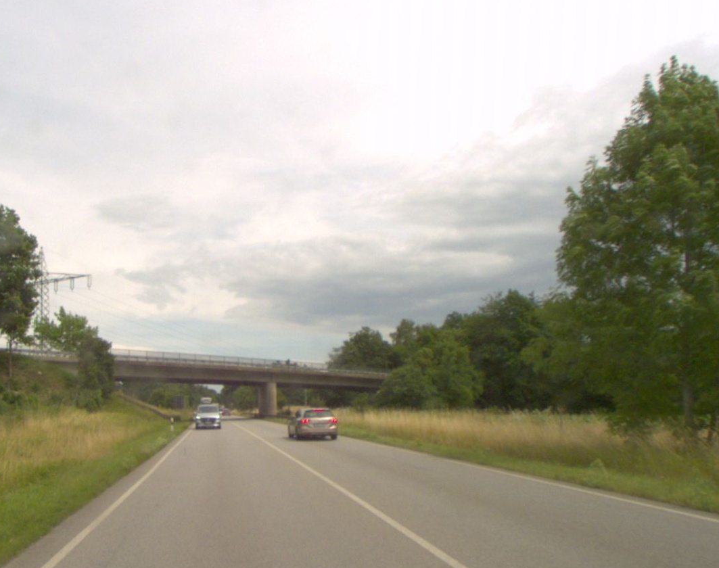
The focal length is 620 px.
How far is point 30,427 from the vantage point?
29.1 meters

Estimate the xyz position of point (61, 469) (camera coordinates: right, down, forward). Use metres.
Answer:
(-8.45, 5.08, 15.53)

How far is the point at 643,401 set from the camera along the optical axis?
59.4ft

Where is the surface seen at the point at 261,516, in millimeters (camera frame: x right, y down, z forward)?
(-1463, 3442, 8709)

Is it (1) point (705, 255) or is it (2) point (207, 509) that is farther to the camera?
(1) point (705, 255)

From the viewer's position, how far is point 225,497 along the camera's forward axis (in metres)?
10.7

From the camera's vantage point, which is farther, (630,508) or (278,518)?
(630,508)

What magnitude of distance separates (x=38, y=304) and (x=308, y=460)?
138 feet

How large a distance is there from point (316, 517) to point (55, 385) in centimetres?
4892

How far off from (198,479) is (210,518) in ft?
16.2

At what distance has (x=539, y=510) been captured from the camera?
970 centimetres

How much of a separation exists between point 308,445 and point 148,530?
1711cm

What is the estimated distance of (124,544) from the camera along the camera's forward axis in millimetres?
6615

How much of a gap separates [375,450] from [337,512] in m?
12.5

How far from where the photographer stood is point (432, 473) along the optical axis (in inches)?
571

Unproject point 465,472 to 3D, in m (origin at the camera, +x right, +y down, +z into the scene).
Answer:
(2.34, 4.39, 14.72)

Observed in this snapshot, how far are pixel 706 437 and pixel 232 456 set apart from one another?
12.4 m

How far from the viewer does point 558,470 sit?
1508 centimetres

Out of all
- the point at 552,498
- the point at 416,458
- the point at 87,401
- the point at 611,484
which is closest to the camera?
the point at 552,498

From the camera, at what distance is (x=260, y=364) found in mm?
77161

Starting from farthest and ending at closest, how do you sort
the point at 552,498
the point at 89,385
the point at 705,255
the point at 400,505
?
1. the point at 89,385
2. the point at 705,255
3. the point at 552,498
4. the point at 400,505

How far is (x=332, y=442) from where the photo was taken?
26149mm

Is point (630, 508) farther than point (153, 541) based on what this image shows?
Yes
